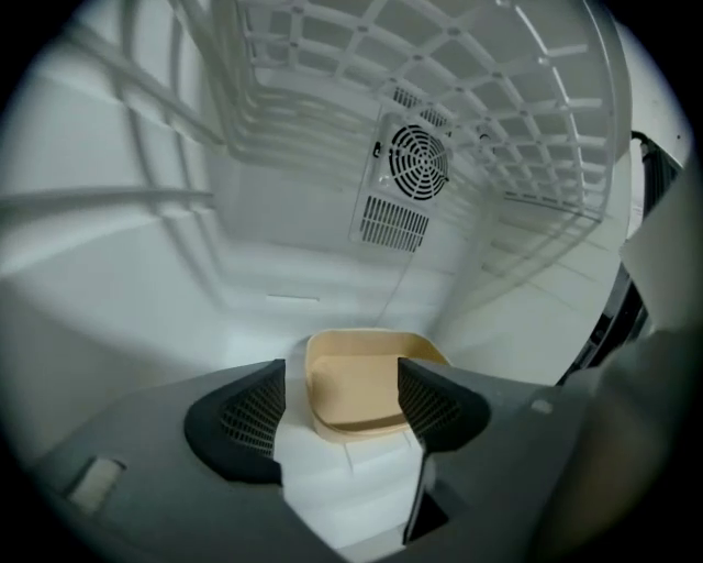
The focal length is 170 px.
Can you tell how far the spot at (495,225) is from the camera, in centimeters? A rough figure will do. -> About 21 cm
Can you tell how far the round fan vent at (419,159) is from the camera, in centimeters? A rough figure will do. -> About 14 cm
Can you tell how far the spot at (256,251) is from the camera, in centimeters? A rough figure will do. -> About 15 cm
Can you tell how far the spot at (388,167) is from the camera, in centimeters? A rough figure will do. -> About 15 cm
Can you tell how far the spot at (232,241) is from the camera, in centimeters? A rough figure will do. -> About 13 cm
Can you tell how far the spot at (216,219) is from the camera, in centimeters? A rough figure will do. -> About 12 cm
